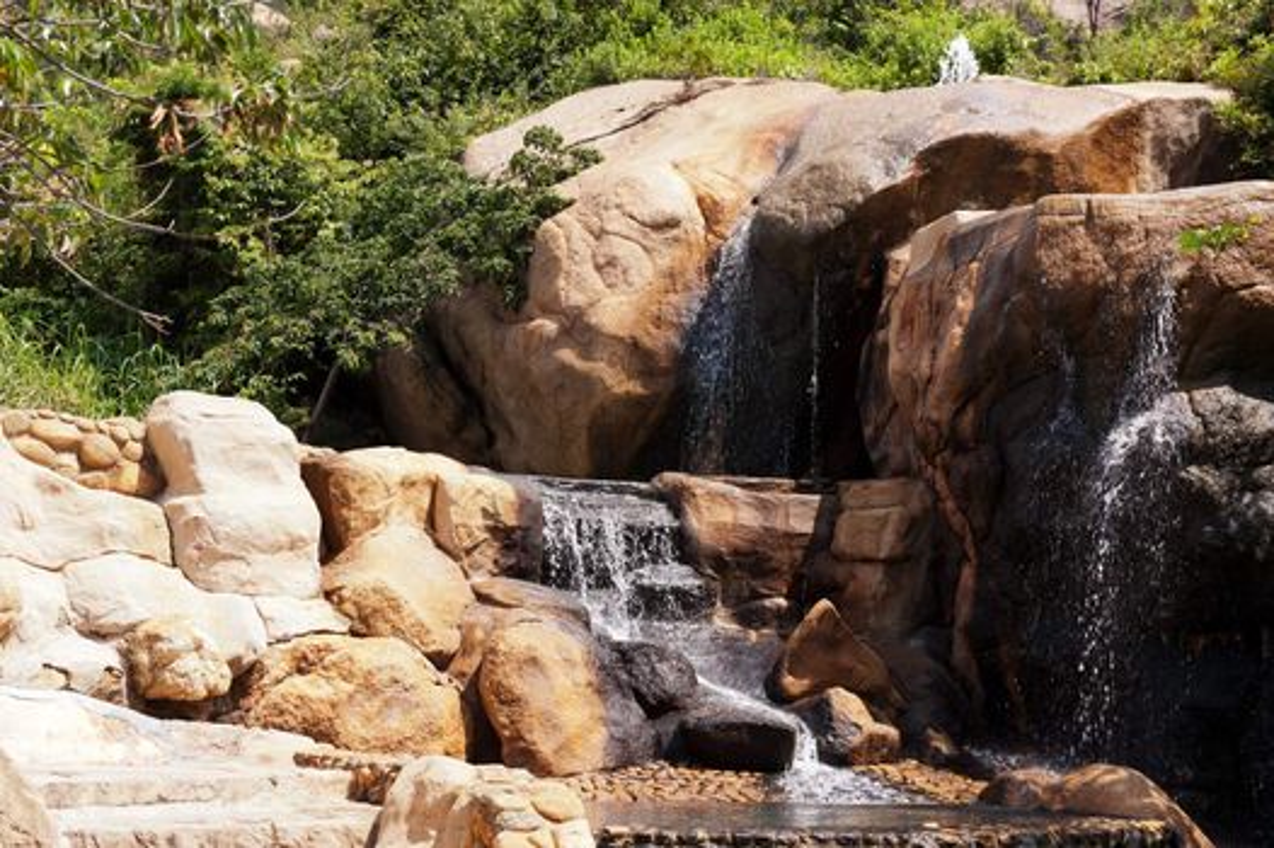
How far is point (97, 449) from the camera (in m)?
11.602
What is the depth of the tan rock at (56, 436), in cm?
1157.8
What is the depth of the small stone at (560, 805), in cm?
691.8
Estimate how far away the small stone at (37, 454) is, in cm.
1147.7
